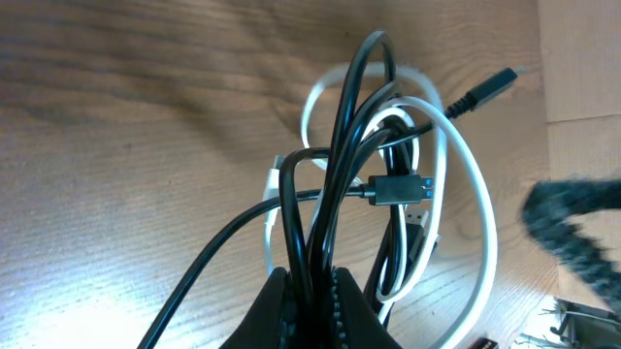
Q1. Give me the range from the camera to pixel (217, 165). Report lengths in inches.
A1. Depth: 9.9 inches.

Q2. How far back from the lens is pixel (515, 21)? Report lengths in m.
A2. I'd estimate 0.596 metres.

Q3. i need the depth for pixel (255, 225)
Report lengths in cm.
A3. It's about 27.1 centimetres away.

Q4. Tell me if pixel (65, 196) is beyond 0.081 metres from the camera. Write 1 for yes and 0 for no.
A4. 1

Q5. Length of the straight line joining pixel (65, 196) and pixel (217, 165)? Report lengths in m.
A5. They're about 0.099 metres apart.

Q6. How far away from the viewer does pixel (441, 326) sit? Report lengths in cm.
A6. Maybe 43.9 centimetres.

